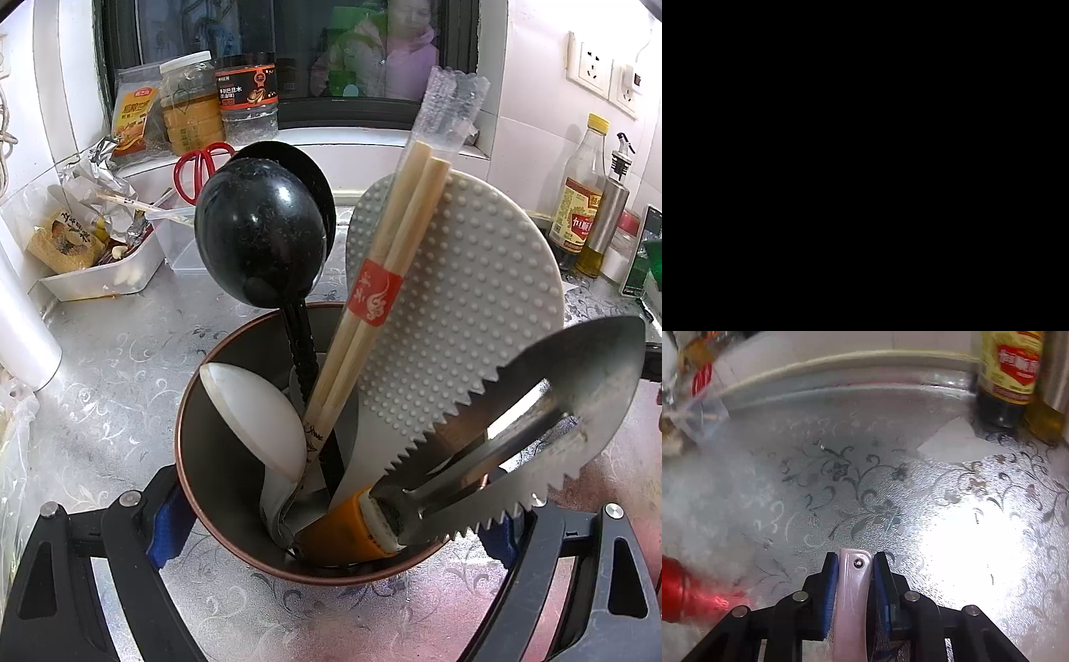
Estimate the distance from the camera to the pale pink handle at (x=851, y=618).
That's 8.9 cm.
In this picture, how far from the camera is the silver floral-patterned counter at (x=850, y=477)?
It's roughly 17.5 cm from the lens.
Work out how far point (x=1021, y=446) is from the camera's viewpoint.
It's roughly 16.0 cm from the lens.
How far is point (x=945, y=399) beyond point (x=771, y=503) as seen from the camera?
My estimate is 3.6 cm.
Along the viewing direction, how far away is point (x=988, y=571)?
I'd estimate 11.4 cm.
